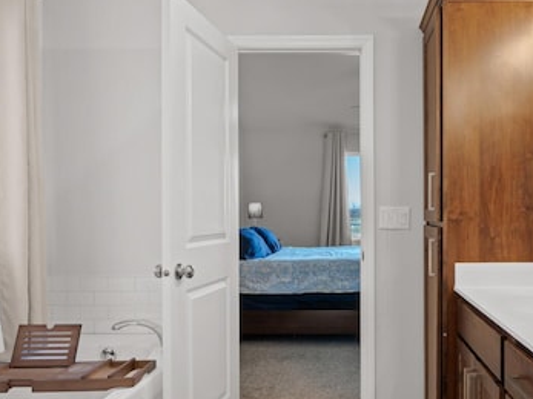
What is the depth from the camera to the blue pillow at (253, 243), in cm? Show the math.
Edges: (239, 252), (272, 252)
Real span parallel to the image plane ≈ 29.6 cm
Span in the image = 272 - 239 = 33 px
Focal length ≈ 500 px
Depth = focal length × real span / span in the image = 500 × 29.6 / 33 = 448.5 cm
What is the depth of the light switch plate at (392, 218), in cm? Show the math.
Edges: (377, 218), (410, 218)
Real span parallel to the image plane ≈ 17.4 cm
Span in the image = 410 - 377 = 33 px
Depth = focal length × real span / span in the image = 500 × 17.4 / 33 = 263.6 cm
